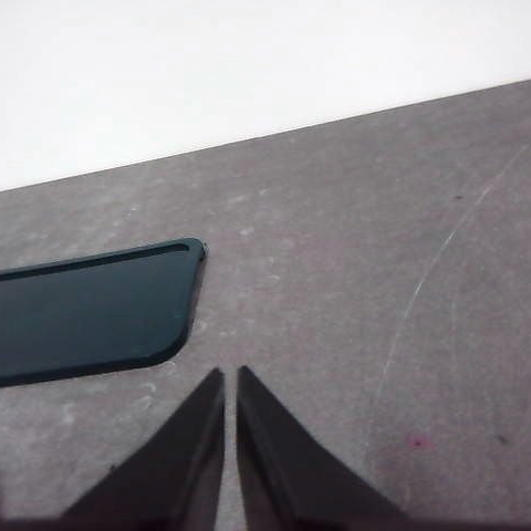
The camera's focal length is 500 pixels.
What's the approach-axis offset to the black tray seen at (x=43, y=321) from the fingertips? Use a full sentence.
The black tray seen at (x=43, y=321) lies ahead of the gripper tips, along the gripper axis, by 26cm.
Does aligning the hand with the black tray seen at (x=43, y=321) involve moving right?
No.
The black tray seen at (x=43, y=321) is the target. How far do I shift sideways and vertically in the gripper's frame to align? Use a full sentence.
The in-plane displacement from the gripper axis to the black tray seen at (x=43, y=321) amounts to 15cm left and 12cm down.
